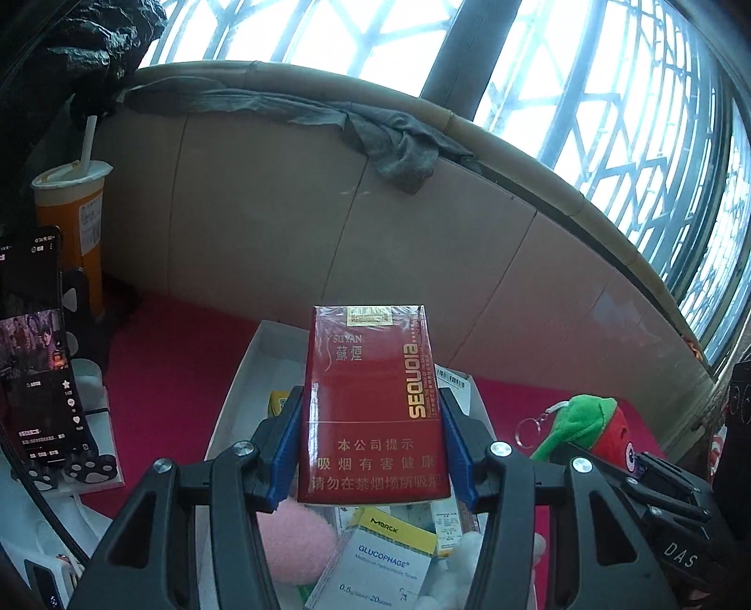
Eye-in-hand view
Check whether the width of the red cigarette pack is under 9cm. yep
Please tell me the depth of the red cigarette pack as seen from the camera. I'd say 9.5cm.
